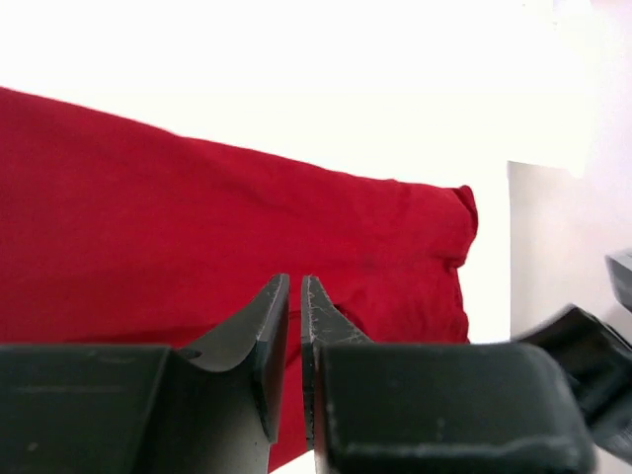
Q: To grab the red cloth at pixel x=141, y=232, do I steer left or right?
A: left
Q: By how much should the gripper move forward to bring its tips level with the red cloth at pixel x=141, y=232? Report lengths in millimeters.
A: 56
